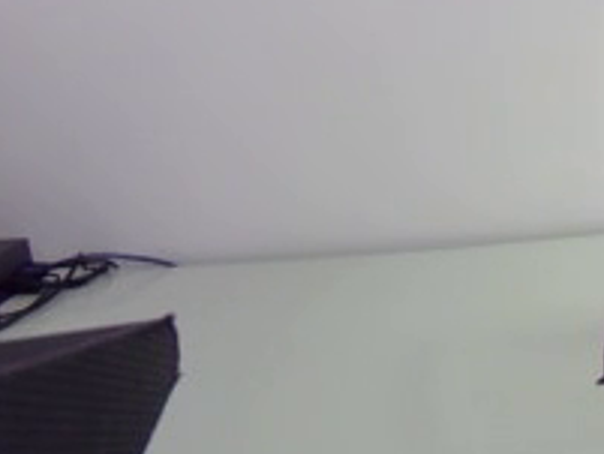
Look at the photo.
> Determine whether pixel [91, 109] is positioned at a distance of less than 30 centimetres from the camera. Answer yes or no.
No.
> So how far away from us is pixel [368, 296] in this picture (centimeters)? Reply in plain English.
In camera coordinates, pixel [368, 296] has a depth of 68.4 centimetres.
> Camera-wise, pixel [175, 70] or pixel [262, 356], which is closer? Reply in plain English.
Between pixel [175, 70] and pixel [262, 356], the one closer to the camera is pixel [262, 356].
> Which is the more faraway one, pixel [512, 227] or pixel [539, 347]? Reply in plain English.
When pixel [512, 227] and pixel [539, 347] are compared by camera distance, the farther is pixel [512, 227].
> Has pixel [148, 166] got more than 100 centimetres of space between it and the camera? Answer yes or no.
No.
